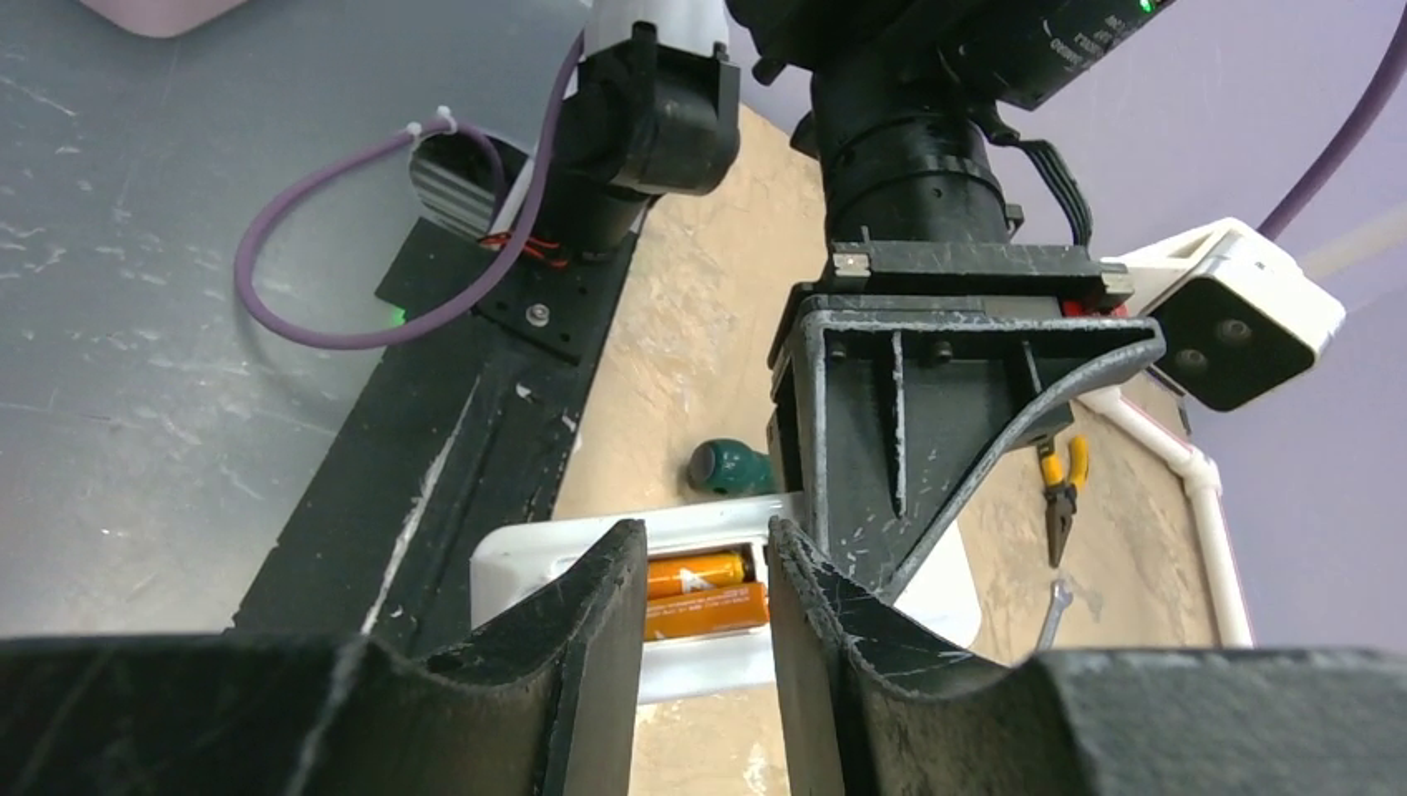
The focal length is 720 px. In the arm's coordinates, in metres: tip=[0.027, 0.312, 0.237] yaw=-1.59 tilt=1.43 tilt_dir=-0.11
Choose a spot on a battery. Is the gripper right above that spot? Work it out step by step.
Battery: at (720, 609)
Spot straight below the gripper: (448, 718)
Error right in the picture ≈ 0.021 m
Error up in the picture ≈ -0.004 m
Picture right, in the arm's axes = (cos(yaw), sin(yaw)) = (cos(-1.59), sin(-1.59)) = (-0.019, -1.000)
Picture up, in the arm's axes = (-sin(yaw), cos(yaw)) = (1.000, -0.019)
Move = error right × picture right + error up × picture up = 0.021 × (-0.019, -1.000) + (-0.004) × (1.000, -0.019) = (-0.004, -0.021) m
Goal = tip + move = (0.027, 0.312) + (-0.004, -0.021) = (0.023, 0.291) m
Length of the move = √((-0.004)² + (-0.021)²) = 0.021 m
Lined up (within 0.02 m)? 0.021 ≥ 0.02, so no
